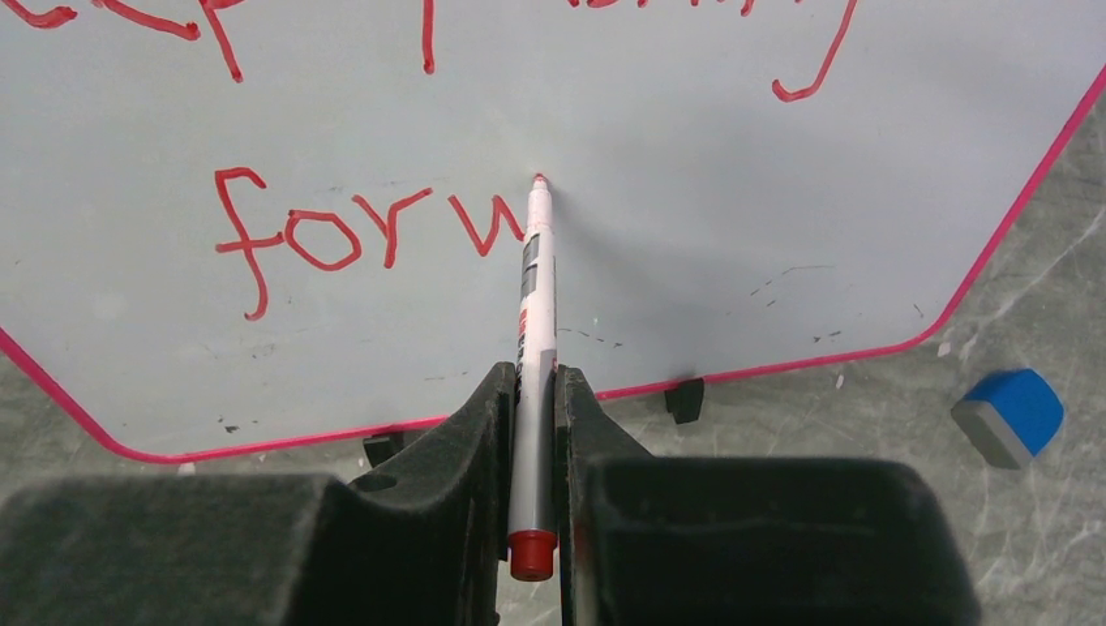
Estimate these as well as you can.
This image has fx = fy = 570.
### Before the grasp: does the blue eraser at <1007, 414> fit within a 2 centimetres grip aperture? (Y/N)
N

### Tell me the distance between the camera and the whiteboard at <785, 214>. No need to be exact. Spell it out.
twenty-three centimetres

